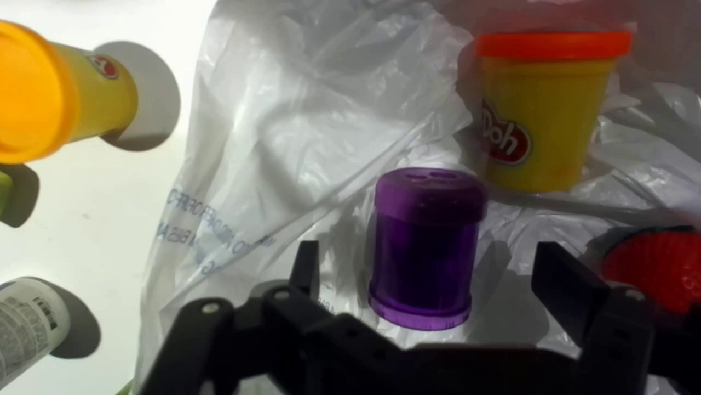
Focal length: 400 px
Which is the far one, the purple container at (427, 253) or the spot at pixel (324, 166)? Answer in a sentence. The farther one is the spot at pixel (324, 166).
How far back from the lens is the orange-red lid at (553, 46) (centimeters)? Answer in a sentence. The depth is 13.0 cm.
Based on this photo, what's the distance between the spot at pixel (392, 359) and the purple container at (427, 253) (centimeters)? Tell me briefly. roughly 6.7 cm
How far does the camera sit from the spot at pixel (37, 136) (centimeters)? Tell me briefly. About 14.8 cm.
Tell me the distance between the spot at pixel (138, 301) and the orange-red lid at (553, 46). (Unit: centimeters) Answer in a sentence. They're about 23.5 cm apart.
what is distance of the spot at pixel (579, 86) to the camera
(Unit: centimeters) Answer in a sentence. It's about 13.6 cm away.
